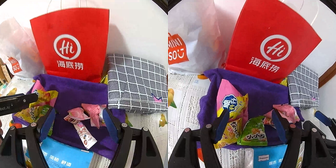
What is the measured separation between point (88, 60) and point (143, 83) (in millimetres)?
239

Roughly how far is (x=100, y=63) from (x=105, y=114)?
0.172 m

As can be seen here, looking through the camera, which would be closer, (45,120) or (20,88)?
(45,120)

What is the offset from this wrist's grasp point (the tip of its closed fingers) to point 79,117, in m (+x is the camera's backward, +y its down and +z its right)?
(-0.049, 0.036, -0.003)

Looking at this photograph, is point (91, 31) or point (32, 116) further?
point (32, 116)

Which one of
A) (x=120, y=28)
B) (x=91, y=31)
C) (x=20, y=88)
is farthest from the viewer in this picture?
(x=20, y=88)

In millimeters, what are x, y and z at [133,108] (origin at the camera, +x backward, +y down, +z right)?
(-198, 70, 151)

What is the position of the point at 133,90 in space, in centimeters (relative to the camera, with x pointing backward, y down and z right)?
(-23.3, 2.1, 17.1)

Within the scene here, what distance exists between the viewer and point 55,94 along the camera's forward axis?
0.854 feet

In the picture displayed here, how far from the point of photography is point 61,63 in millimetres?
262

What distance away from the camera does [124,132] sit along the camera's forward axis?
61 mm

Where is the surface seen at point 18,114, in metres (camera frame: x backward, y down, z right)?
(-0.158, 0.087, -0.185)

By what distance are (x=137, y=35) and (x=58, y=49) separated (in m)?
0.321

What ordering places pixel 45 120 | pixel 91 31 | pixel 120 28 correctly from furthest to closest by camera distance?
1. pixel 120 28
2. pixel 91 31
3. pixel 45 120

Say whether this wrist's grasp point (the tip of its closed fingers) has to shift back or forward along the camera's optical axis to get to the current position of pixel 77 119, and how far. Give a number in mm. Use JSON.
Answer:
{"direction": "forward", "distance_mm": 46}

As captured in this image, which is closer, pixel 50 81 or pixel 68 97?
pixel 68 97

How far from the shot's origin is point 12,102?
7.5 cm

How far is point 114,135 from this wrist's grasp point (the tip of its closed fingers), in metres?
0.074

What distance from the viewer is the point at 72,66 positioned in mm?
261

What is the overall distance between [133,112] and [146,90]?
0.332 feet

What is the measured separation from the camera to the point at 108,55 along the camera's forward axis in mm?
319

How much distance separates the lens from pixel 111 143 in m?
0.155

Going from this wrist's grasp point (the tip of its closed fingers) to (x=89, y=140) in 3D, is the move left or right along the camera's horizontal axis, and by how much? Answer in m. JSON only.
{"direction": "right", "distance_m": 0.021}

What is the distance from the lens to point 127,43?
10.78 inches

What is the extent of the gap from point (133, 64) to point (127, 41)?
0.100 metres

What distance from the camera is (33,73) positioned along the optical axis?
0.303 metres

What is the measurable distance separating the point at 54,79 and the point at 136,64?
352 mm
